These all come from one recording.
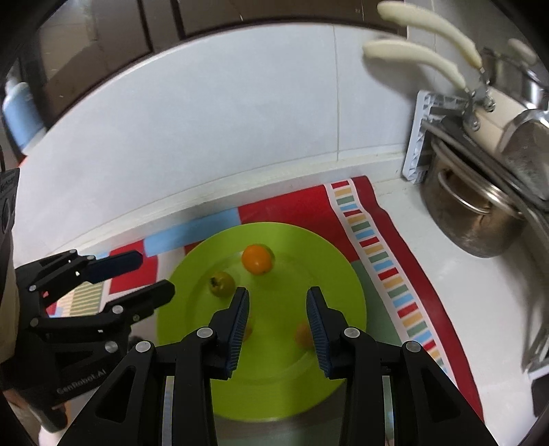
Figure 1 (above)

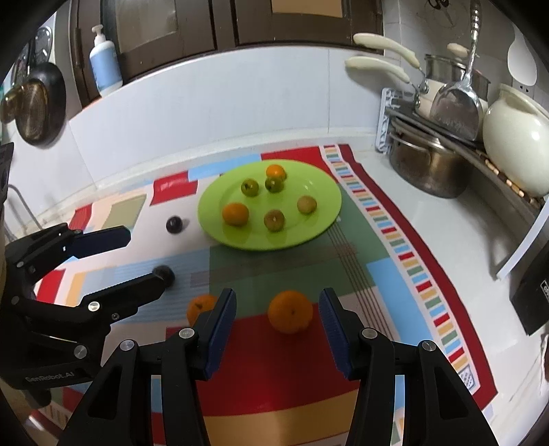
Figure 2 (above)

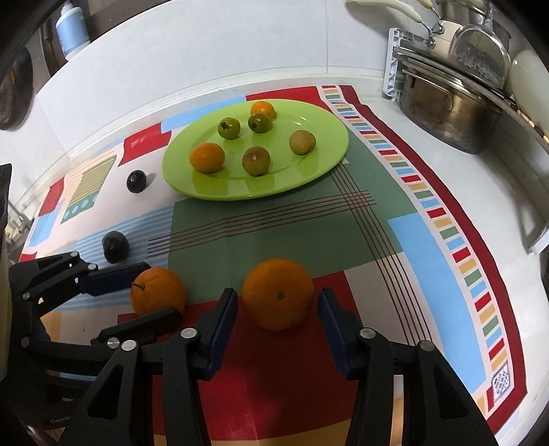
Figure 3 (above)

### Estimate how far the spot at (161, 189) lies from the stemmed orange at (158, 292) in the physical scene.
147 mm

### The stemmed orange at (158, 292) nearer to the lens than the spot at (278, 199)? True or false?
true

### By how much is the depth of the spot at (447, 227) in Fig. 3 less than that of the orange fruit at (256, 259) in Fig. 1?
68 mm

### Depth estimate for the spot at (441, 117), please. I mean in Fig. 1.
201 mm

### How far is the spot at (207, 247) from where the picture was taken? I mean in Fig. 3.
164 mm

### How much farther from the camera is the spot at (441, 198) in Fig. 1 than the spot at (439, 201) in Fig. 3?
50 mm

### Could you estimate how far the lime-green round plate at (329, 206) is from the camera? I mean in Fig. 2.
290 mm

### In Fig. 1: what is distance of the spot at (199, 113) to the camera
199 mm

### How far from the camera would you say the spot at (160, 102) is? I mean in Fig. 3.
282 mm

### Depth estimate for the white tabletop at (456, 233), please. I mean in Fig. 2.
258 mm

